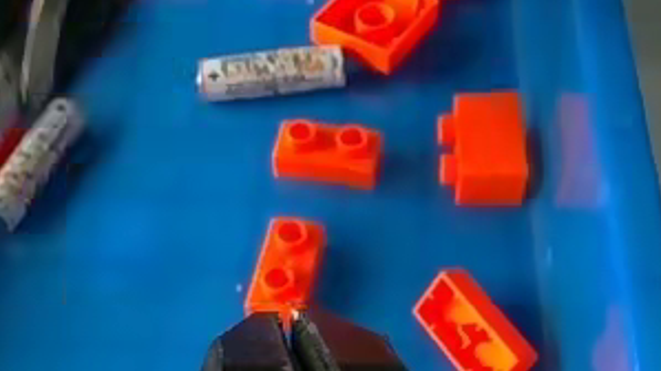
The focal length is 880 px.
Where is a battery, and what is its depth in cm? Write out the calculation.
Position in the image: (279, 71)
Endpoints: (197, 83), (344, 63)
Size in pixels = √((344 − 197)² + (83 − 63)²) = 148 px
Actual size ≈ 4.6 cm
Depth = focal length × actual size ÷ size in pixels = 880 × 4.6 ÷ 148 = 27.4 cm
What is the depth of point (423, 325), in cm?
22.0
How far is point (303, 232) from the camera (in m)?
0.235
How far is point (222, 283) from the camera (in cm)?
24.7
